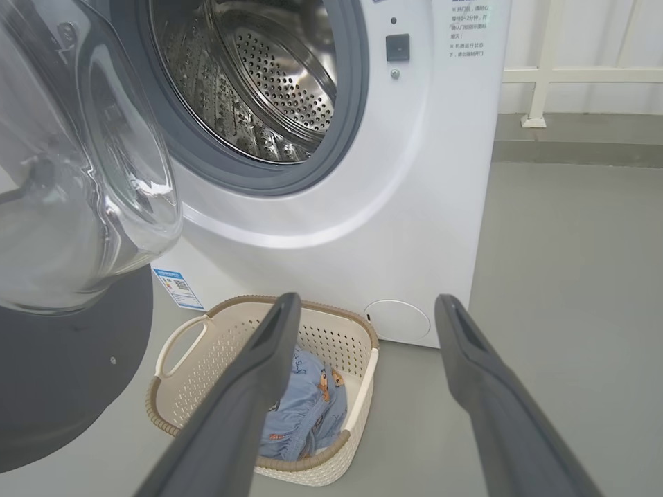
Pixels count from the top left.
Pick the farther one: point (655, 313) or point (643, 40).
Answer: point (643, 40)
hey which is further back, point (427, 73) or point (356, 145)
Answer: point (356, 145)
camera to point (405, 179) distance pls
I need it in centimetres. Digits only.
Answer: 35.5
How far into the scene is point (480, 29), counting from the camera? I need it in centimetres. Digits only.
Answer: 25.2
